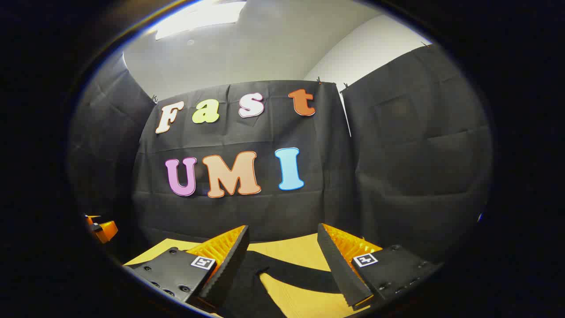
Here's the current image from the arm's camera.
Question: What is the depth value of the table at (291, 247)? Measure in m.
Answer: Looks like 0.682 meters.

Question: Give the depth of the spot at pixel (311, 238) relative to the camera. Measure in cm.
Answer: 77.0 centimeters from the camera.

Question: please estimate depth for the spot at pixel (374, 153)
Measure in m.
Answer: Depth: 0.852 meters.

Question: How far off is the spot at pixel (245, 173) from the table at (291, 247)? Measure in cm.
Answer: Around 56.6 centimeters.

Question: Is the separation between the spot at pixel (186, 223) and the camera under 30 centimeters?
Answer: No

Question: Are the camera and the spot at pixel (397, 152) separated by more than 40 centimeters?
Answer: Yes

